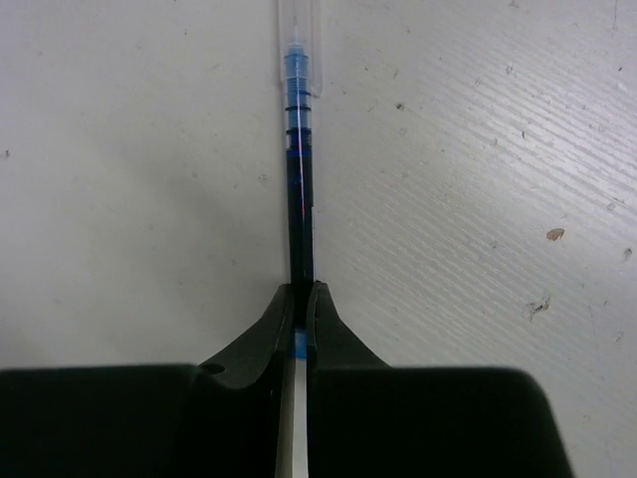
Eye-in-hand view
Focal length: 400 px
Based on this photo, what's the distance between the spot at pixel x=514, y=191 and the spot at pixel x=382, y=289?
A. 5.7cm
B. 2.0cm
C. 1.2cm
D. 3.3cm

A. 5.7cm

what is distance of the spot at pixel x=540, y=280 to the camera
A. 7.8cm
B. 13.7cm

B. 13.7cm

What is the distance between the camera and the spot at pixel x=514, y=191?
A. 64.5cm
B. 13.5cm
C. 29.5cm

B. 13.5cm

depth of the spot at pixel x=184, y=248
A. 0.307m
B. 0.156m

B. 0.156m

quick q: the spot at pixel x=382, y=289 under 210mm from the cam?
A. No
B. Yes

B. Yes

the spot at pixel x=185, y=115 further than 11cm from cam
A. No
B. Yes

B. Yes

